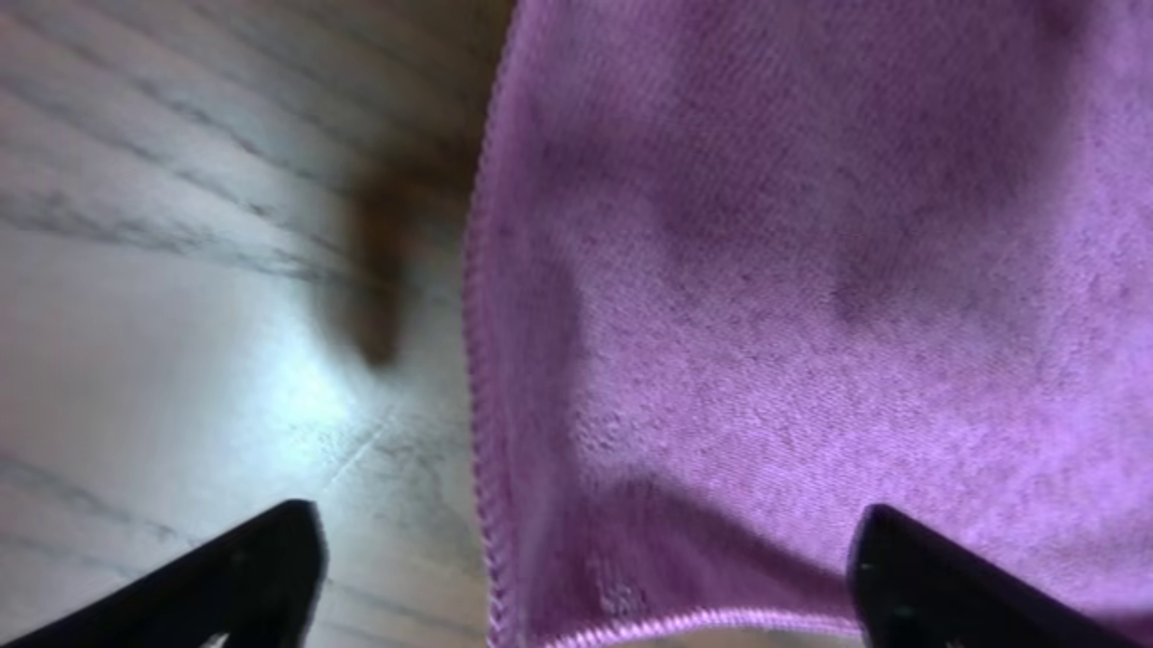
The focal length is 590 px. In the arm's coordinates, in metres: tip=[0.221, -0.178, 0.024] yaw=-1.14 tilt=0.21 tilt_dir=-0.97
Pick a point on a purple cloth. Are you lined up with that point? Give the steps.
Purple cloth: at (811, 306)
Spot straight below the gripper: (546, 429)
Offset right in the image ≈ 0.059 m
Offset up in the image ≈ 0.021 m
Image right, in the arm's axes = (cos(yaw), sin(yaw)) = (cos(-1.14), sin(-1.14)) = (0.418, -0.909)
Image up, in the arm's axes = (-sin(yaw), cos(yaw)) = (0.909, 0.418)
Move = offset right * image right + offset up * image up = 0.059 * (0.418, -0.909) + 0.021 * (0.909, 0.418) = (0.044, -0.045) m
Goal = tip + move = (0.221, -0.178) + (0.044, -0.045) = (0.265, -0.223) m
Length of the move = sqrt(0.044^2 + (-0.045)^2) = 0.063 m
Lined up (within 0.02 m)? 0.063 >= 0.02, so no
